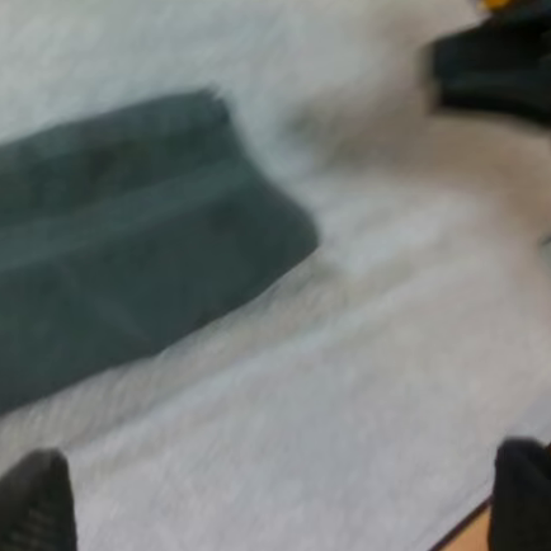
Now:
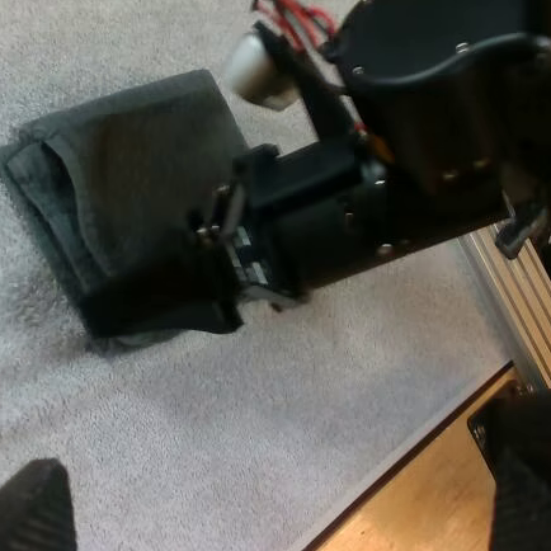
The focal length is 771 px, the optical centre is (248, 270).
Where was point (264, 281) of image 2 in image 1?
moved
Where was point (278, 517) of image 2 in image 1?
[374, 540]
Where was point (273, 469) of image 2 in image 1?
[368, 492]
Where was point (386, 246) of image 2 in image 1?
moved
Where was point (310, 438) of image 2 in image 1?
[405, 463]
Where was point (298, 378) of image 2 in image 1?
[391, 404]
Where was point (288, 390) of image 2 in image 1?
[381, 415]
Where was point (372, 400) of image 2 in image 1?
[468, 425]
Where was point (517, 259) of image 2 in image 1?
out of view
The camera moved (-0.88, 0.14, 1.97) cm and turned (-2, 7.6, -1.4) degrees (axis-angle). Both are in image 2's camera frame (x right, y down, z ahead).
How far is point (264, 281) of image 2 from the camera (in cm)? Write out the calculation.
Same point in image 1: it moved, so can't triangulate
Estimated depth: about 30.8 cm
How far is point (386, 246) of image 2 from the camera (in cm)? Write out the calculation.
Same point in image 1: it moved, so can't triangulate
Estimated depth: about 30.6 cm
